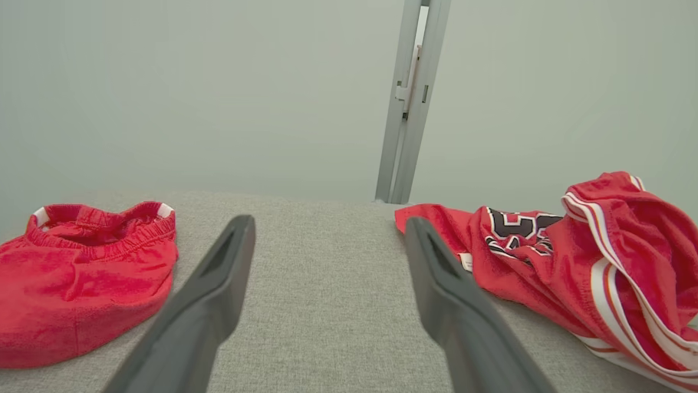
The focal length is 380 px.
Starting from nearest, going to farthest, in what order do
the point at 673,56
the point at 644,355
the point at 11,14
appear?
the point at 644,355 < the point at 11,14 < the point at 673,56

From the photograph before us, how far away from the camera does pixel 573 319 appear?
0.302 m

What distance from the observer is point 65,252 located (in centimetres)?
27.2

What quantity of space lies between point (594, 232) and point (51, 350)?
1.310 feet

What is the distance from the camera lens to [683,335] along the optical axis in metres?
0.277

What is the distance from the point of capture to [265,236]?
0.400 meters

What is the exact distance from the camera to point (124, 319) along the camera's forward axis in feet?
0.819

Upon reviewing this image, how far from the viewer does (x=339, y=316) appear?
303 mm

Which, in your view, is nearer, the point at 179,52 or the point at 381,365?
the point at 381,365

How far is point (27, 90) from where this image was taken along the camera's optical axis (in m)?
0.699

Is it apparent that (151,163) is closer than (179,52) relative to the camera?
No

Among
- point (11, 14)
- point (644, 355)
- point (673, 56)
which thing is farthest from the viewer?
point (673, 56)

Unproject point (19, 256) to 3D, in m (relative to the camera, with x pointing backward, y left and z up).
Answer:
(-0.256, 0.249, -0.045)

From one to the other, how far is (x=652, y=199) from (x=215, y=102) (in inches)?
27.69

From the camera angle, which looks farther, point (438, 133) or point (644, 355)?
point (438, 133)

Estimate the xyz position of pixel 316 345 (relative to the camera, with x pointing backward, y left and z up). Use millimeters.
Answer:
(-274, 24, -110)

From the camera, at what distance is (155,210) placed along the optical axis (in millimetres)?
381

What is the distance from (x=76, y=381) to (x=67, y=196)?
0.736m

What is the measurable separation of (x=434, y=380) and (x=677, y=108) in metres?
0.937

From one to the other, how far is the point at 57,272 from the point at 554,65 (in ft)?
2.895

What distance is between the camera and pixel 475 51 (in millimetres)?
760

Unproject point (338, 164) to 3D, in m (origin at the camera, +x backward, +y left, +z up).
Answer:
(-0.831, 0.024, 0.071)

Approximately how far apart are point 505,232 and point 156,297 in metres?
0.324
